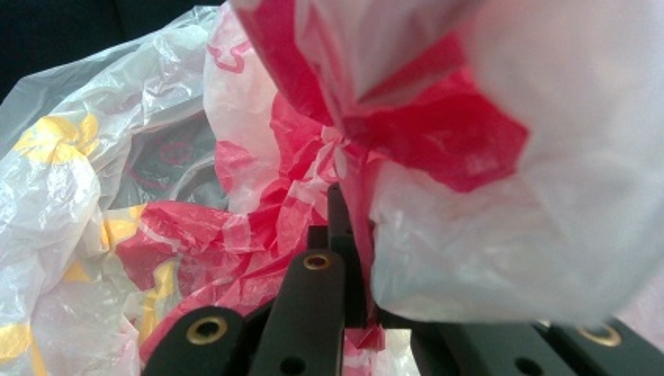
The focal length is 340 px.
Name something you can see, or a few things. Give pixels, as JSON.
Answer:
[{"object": "red film", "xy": [353, 168]}]

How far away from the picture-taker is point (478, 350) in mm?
53

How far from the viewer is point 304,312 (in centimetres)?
6.2

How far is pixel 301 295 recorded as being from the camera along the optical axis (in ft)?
0.216
